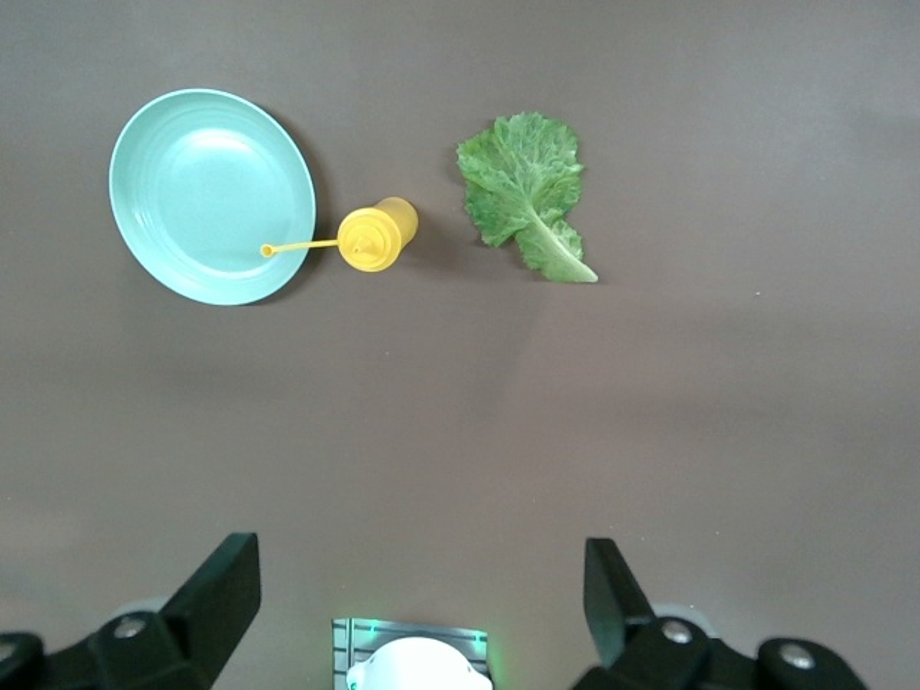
gripper move toward the green lettuce leaf = right: 6.8 centimetres; up: 18.2 centimetres; forward: 36.8 centimetres
